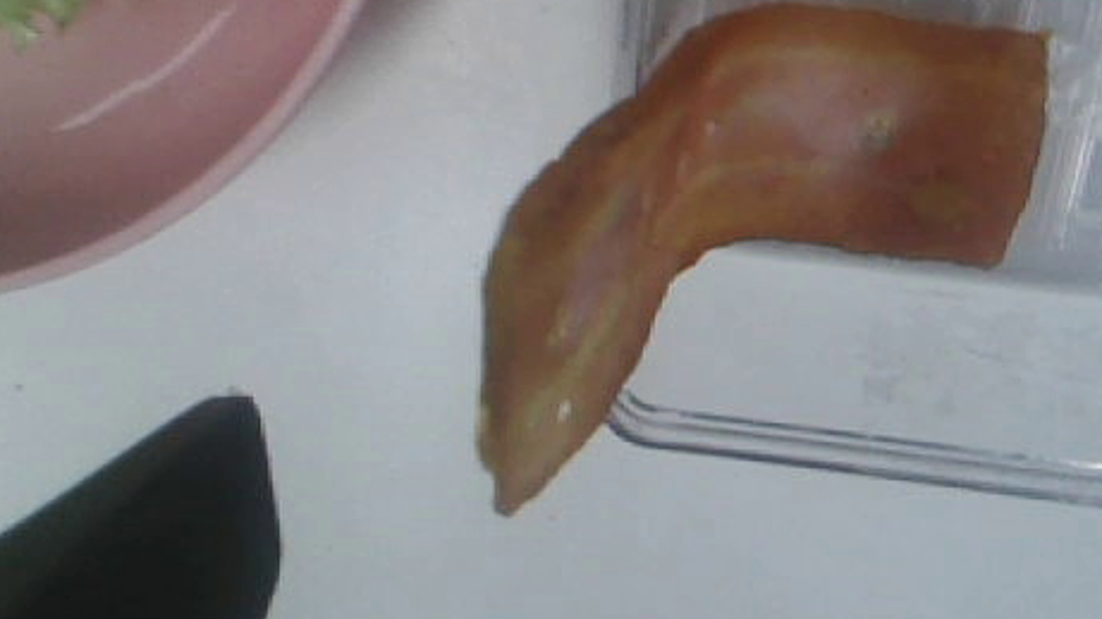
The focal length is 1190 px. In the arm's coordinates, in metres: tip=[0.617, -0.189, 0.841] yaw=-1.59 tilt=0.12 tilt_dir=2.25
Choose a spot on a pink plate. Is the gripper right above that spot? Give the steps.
Pink plate: pixel (96, 132)
Going straight down, the gripper lands at: (752, 136)
Offset right in the picture ≈ -0.112 m
Offset up in the picture ≈ -0.008 m
Picture right, in the arm's axes = (cos(yaw), sin(yaw)) = (cos(-1.59), sin(-1.59)) = (-0.019, -1.000)
Picture up, in the arm's axes = (-sin(yaw), cos(yaw)) = (1.000, -0.019)
Move = offset right × picture right + offset up × picture up = -0.112 × (-0.019, -1.000) + (-0.008) × (1.000, -0.019) = (-0.006, 0.112) m
Target = tip + move = (0.617, -0.189) + (-0.006, 0.112) = (0.611, -0.077) m
Length of the move = √((-0.006)² + 0.112²) = 0.112 m
Lined up (within 0.02 m)? 0.112 ≥ 0.02, so no
